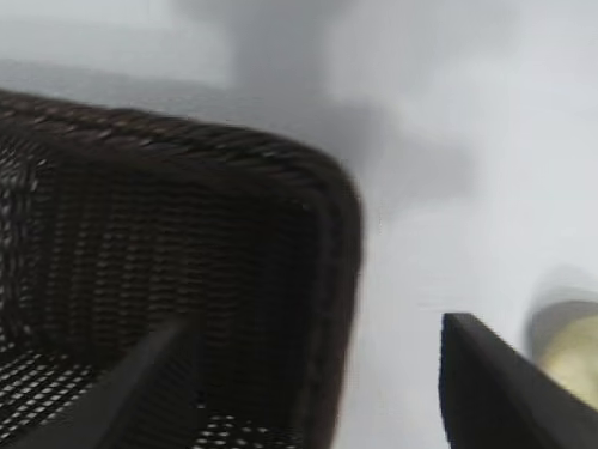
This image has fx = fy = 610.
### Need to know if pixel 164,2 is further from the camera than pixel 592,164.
yes

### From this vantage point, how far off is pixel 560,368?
approx. 28.4cm

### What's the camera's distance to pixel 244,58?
approx. 35.5cm

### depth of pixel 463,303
approx. 30.6cm

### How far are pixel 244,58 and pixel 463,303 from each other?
approx. 18.4cm

